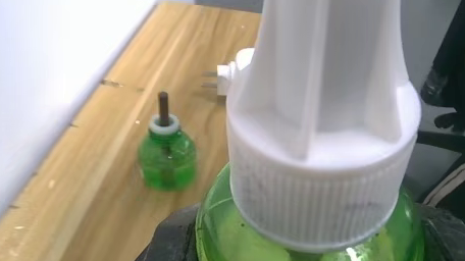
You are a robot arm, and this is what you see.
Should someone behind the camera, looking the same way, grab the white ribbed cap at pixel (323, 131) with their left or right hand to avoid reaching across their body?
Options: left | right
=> right
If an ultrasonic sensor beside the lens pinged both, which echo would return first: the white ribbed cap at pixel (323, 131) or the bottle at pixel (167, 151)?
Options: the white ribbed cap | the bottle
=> the white ribbed cap
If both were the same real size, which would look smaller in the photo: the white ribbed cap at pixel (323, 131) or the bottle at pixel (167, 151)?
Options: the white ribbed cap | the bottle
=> the bottle
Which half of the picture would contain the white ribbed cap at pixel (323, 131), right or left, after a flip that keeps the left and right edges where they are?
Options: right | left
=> right
